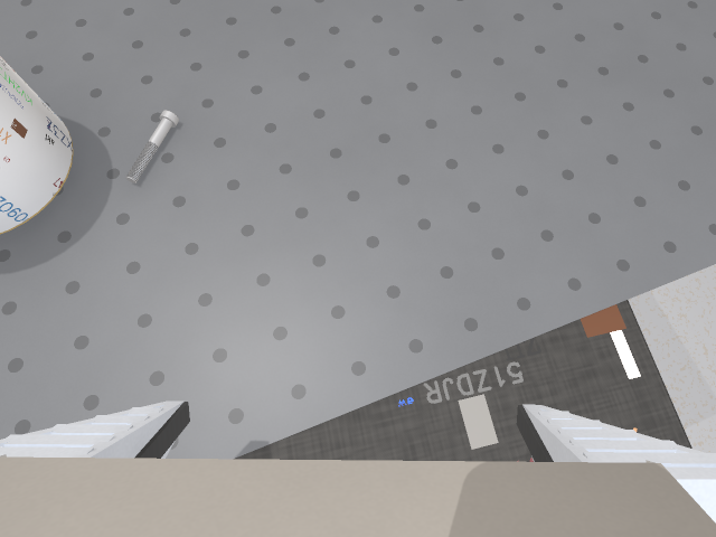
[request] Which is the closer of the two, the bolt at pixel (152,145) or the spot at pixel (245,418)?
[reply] The spot at pixel (245,418)
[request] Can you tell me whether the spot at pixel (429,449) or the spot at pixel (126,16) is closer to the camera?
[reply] The spot at pixel (429,449)
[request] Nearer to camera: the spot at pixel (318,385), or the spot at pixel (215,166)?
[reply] The spot at pixel (318,385)
